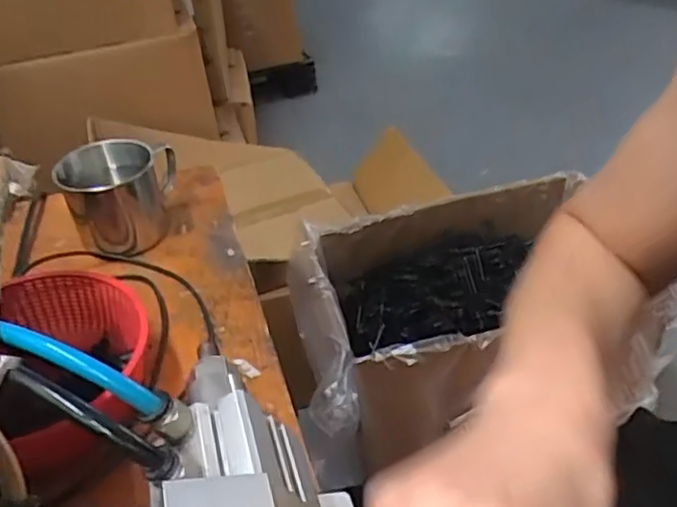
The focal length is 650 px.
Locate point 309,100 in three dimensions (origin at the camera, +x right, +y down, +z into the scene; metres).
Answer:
(-0.121, -0.643, 2.741)

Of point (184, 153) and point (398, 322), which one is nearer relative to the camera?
point (398, 322)

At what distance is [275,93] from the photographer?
98.76 inches

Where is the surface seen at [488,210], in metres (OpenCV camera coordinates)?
(0.254, -0.072, 1.098)

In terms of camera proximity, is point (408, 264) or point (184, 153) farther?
point (184, 153)

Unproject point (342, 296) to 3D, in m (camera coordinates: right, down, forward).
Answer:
(0.007, 0.073, 1.113)

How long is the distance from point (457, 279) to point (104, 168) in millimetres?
554

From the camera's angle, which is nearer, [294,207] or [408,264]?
[408,264]

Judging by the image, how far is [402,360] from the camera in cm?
77.5

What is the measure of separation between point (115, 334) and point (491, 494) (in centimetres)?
30.9

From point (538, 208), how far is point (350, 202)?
0.421 m

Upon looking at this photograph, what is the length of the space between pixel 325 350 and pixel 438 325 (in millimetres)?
176

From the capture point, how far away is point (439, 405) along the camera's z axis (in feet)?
2.762

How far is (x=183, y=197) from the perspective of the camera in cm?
58.1

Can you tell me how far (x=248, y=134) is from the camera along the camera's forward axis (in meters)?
1.912

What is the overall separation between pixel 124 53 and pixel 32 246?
79.8 cm

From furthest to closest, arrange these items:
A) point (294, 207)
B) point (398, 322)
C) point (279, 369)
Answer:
1. point (294, 207)
2. point (398, 322)
3. point (279, 369)

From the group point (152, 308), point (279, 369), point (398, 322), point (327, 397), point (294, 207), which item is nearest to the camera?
point (279, 369)

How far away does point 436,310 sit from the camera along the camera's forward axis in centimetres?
91.9

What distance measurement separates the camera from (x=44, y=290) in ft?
1.388

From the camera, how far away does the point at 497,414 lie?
9.38 inches

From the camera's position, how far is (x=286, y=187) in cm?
155.5

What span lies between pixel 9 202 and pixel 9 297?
0.377ft
